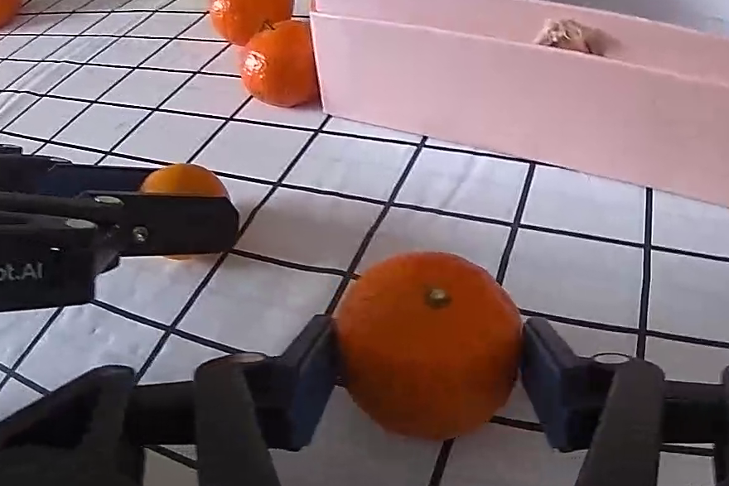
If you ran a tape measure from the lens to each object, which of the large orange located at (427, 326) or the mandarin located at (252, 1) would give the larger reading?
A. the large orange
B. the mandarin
B.
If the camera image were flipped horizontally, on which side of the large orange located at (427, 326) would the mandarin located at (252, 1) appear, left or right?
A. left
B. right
B.
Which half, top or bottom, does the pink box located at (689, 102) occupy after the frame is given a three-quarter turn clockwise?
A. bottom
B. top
B.
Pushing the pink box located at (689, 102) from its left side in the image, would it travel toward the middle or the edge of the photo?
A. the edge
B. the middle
A.
